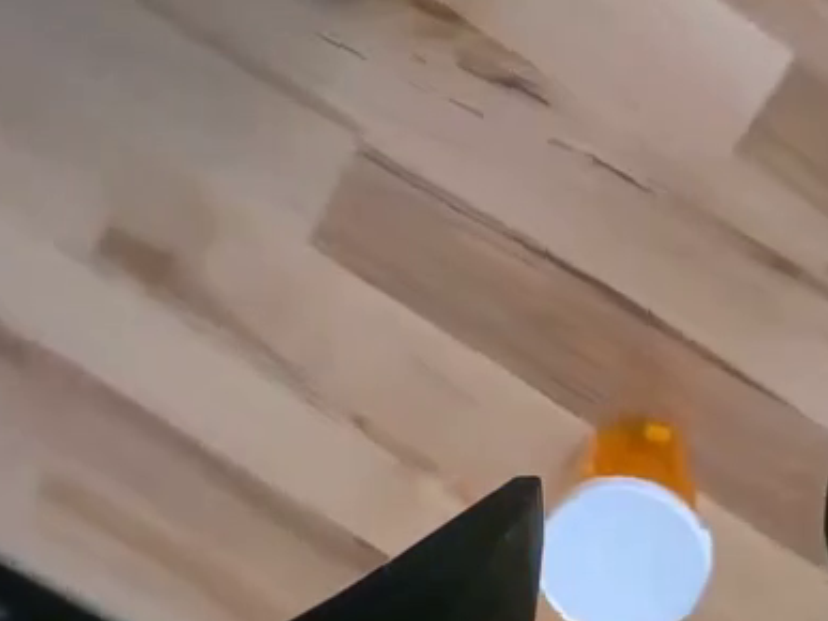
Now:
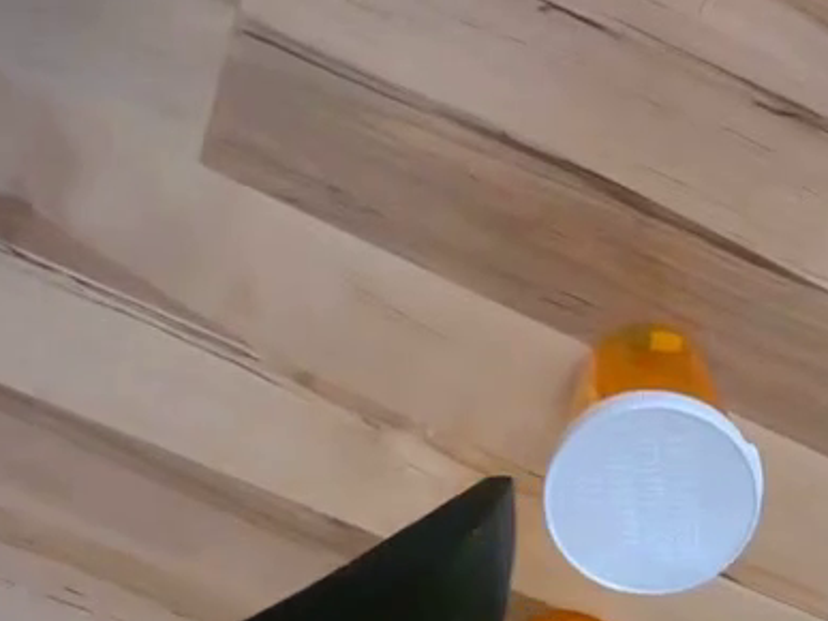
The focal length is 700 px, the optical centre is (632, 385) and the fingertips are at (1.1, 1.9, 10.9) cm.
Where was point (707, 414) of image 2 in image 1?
[674, 503]
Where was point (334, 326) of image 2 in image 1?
[390, 383]
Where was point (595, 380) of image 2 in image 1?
[594, 457]
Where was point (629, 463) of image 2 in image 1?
[609, 533]
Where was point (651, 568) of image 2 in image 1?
[613, 617]
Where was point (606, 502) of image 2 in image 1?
[589, 561]
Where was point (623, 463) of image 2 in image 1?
[604, 532]
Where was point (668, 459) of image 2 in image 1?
[639, 534]
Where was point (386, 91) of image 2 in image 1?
[463, 210]
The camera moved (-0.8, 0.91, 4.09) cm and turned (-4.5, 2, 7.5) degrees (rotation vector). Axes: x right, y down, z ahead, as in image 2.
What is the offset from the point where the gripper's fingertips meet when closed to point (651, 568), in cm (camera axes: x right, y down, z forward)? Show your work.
In image 1: (613, 617)
Lens distortion: small
Corrected for the turn = (613, 617) rotated by (4.5, -2, -7.5) degrees = (616, 560)
Shift in x = 616 - 651 = -35 px
Pixels from centre = 616 - 632 = -16 px
Depth = (focal length * move right - pixels from centre * move ahead) / shift = (700 * (-0.8) - (-16) * 4.09) / (-35) = (-560 - (-65.44)) / (-35) = -494.56 / (-35) = 14.1 cm
Right of the camera = (x - centre x) * depth / focal length = (651 - 632) * 14.1 / 700 = 0.4 cm
Down from the camera = (y - centre y) * depth / focal length = (568 - 385) * 14.1 / 700 = 3.7 cm
Offset = (right, down, depth) - fingertips = (0.4, 3.7, 14.1) - (1.1, 1.9, 10.9) = (-0.7, 1.8, 3.2) cm
Is that point where the fingertips would close? no
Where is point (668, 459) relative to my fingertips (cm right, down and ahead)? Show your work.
In image 1: (639, 534)
Lens distortion: small
Corrected for the turn = (639, 534) rotated by (4.5, -2, -7.5) degrees = (630, 477)
Shift in x = 630 - 668 = -38 px
Pixels from centre = 630 - 632 = -2 px
Depth = (focal length * move right - pixels from centre * move ahead) / shift = (700 * (-0.8) - (-2) * 4.09) / (-38) = (-560 - (-8.18)) / (-38) = -551.82 / (-38) = 14.5 cm
Right of the camera = (x - centre x) * depth / focal length = (668 - 632) * 14.5 / 700 = 0.7 cm
Down from the camera = (y - centre y) * depth / focal length = (459 - 385) * 14.5 / 700 = 1.5 cm
Offset = (right, down, depth) - fingertips = (0.7, 1.5, 14.5) - (1.1, 1.9, 10.9) = (-0.4, -0.4, 3.6) cm
Is that point where the fingertips would close? no
